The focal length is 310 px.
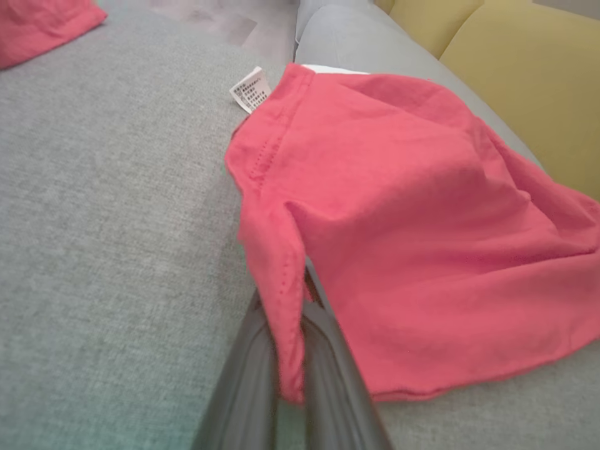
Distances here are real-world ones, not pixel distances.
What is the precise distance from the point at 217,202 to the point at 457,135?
12.9cm

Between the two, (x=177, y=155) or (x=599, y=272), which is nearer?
(x=177, y=155)

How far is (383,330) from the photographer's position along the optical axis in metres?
0.11

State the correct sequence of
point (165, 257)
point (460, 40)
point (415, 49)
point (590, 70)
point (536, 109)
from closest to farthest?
1. point (165, 257)
2. point (590, 70)
3. point (536, 109)
4. point (415, 49)
5. point (460, 40)

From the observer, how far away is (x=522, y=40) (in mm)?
985

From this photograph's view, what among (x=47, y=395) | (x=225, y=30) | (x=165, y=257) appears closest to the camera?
(x=47, y=395)

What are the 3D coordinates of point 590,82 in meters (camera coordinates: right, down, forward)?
(0.685, -0.338, 0.725)

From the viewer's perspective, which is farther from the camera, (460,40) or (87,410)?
(460,40)

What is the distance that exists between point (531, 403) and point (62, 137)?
0.24 m

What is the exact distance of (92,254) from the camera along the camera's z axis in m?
0.10

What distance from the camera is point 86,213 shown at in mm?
109

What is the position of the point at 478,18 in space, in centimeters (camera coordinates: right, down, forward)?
(71.9, -83.5, 125.9)

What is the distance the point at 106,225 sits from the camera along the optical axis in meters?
0.11

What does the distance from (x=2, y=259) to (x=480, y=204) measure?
0.686ft

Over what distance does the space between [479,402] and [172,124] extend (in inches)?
7.73

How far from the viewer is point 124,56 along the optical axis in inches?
7.64

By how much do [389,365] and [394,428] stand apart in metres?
0.02

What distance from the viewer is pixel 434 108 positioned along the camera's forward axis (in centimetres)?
21.2

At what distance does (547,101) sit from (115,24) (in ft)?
3.28

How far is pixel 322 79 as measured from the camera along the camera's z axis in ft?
0.64

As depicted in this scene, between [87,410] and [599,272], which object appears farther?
[599,272]

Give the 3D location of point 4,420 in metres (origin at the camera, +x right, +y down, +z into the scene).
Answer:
(-0.073, 0.048, 0.067)

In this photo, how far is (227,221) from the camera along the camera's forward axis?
0.435 ft
